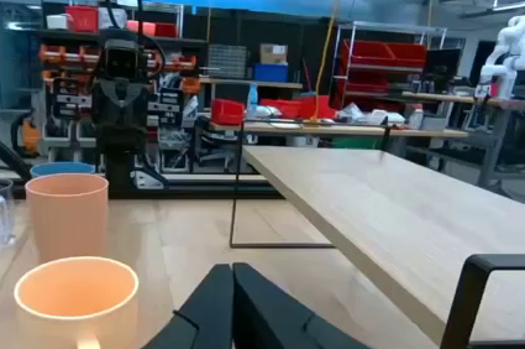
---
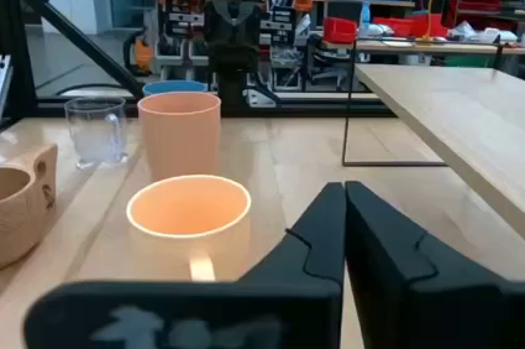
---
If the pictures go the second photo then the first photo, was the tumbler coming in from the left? no
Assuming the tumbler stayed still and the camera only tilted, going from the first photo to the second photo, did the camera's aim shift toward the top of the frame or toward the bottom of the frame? toward the bottom of the frame
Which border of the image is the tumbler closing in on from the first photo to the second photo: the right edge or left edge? right edge
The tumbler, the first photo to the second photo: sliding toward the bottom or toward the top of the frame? toward the top
